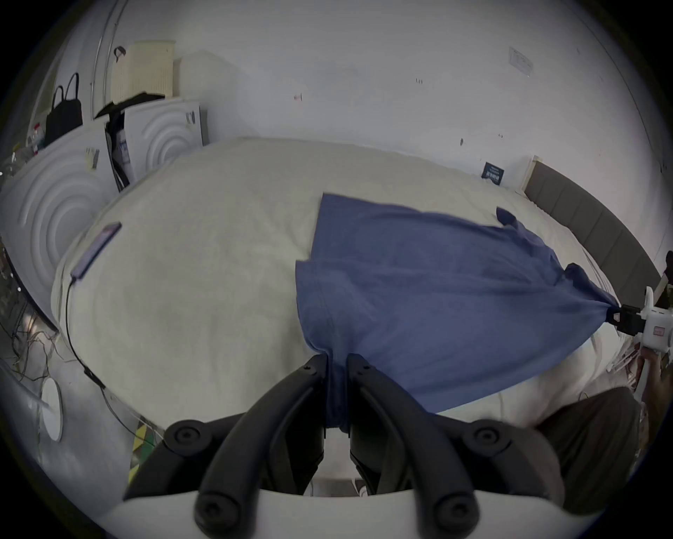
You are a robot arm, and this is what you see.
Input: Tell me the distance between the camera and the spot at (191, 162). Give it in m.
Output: 0.537 metres
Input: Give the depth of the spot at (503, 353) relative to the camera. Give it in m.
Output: 0.155 metres
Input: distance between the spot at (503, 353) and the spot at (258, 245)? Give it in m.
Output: 0.322 metres
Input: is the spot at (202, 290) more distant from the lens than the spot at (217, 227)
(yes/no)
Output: no
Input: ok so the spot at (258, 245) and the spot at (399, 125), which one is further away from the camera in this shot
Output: the spot at (399, 125)
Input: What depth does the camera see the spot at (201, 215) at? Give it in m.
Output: 0.287 metres
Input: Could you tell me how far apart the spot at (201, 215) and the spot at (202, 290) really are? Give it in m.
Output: 0.179 metres
